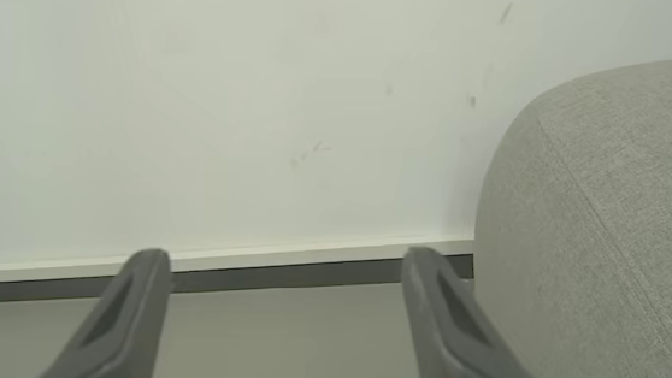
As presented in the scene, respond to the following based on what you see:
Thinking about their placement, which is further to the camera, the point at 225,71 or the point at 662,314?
the point at 225,71

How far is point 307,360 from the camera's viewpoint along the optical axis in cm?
69.8

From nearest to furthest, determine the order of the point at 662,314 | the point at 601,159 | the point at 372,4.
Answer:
the point at 662,314 < the point at 601,159 < the point at 372,4

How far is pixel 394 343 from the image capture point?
70.2 centimetres

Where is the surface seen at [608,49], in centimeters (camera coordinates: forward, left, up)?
(63.3, -28.6, 14.4)

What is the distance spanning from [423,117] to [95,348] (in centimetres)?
61.9

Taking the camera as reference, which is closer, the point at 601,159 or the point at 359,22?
the point at 601,159

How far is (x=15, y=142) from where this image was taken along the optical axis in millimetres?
716

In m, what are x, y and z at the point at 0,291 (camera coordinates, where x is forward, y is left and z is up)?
(0.832, 0.496, -0.151)

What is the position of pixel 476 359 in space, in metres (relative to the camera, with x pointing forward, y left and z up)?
(0.083, -0.021, -0.024)

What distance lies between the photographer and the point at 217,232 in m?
0.770

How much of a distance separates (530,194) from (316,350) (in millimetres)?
372

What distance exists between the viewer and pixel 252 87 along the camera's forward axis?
2.196ft

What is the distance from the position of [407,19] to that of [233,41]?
0.613ft

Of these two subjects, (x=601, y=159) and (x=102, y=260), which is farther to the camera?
(x=102, y=260)

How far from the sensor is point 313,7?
62.5 cm

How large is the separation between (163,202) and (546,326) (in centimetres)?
52.7

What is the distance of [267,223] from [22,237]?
0.350 m

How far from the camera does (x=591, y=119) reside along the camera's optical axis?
437 mm

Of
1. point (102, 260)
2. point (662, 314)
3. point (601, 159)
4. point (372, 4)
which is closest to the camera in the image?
point (662, 314)

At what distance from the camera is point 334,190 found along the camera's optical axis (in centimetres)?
73.1

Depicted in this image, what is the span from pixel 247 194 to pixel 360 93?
192 millimetres

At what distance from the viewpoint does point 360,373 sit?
0.671 meters
